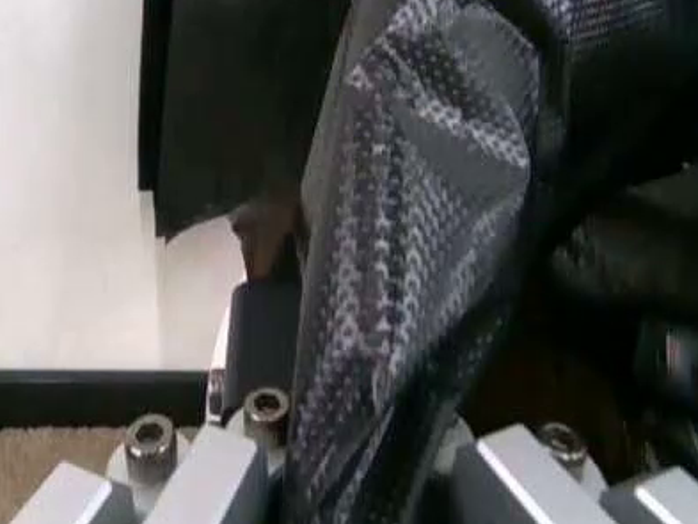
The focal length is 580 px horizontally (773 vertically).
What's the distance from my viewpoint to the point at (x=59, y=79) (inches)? about 15.0 inches
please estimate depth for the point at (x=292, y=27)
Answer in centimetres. about 37.2 centimetres
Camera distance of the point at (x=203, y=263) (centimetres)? about 49.0 centimetres
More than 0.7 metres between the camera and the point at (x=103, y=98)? nope
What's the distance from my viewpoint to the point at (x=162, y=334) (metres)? about 0.509 metres
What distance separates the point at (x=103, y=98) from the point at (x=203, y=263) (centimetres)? about 13.8 centimetres
